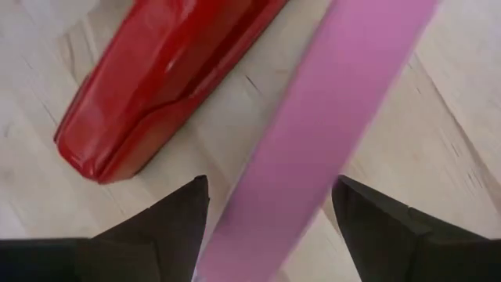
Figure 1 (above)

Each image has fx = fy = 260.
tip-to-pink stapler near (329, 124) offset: right: 0.02 m, then up: 0.03 m, then back: 0.01 m
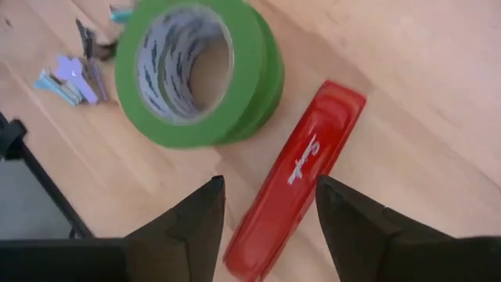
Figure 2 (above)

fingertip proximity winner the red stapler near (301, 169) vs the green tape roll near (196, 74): the red stapler
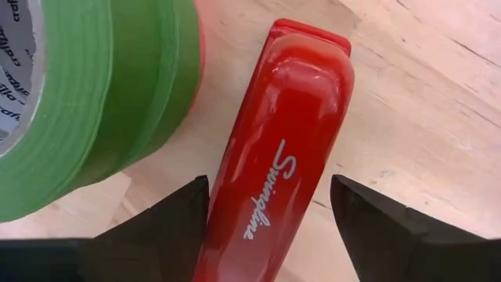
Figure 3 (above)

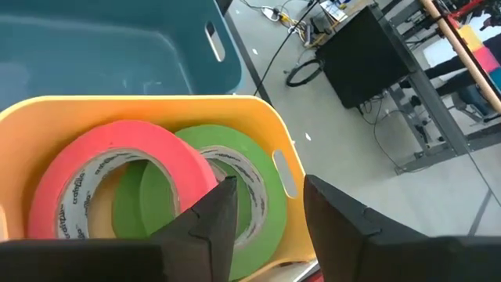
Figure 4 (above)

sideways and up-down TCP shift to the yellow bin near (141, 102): left: 0.08 m, then up: 0.02 m
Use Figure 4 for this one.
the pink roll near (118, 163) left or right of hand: left
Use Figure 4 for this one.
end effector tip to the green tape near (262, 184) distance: 0.12 m
